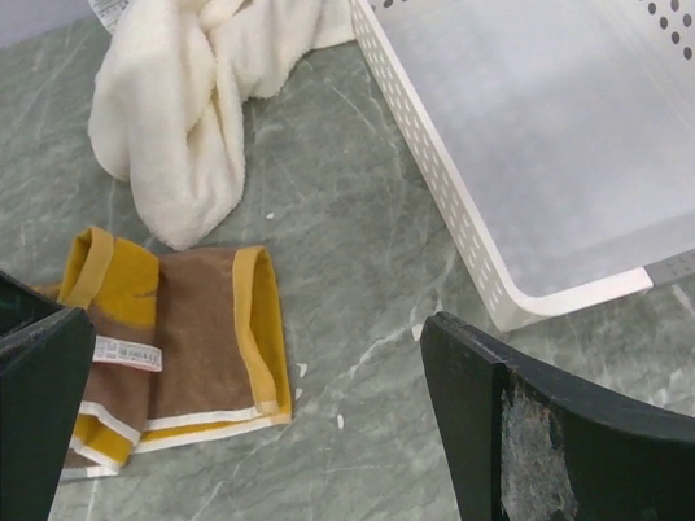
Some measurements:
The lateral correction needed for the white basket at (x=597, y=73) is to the right.
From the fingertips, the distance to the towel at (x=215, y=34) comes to 33.3 cm.
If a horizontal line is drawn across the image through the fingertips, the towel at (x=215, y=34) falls above it.
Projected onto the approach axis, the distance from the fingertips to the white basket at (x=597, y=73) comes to 27.6 cm.
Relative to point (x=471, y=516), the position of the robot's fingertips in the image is higher.
